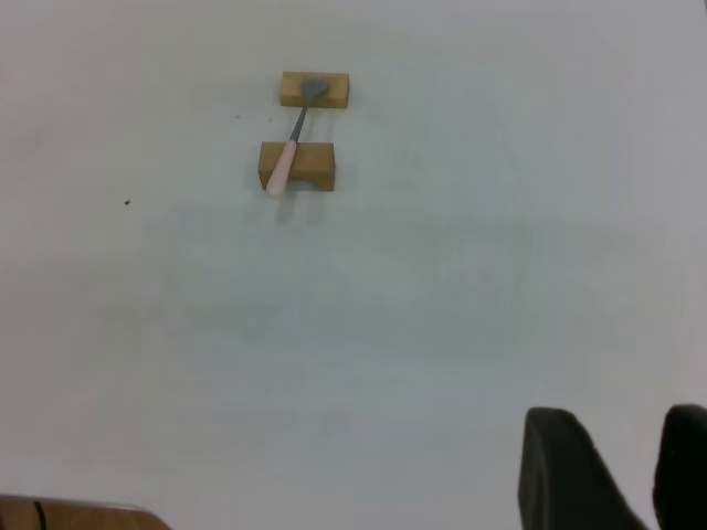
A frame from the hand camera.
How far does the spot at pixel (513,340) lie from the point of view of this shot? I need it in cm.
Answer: ~51.0 centimeters
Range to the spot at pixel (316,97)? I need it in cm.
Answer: ~61.3 centimeters
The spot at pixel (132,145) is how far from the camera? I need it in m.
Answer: ~0.600 meters
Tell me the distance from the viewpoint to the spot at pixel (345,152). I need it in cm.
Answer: ~59.5 centimeters
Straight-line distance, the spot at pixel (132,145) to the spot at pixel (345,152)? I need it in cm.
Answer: ~18.9 centimeters
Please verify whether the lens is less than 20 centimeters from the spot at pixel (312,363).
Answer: No
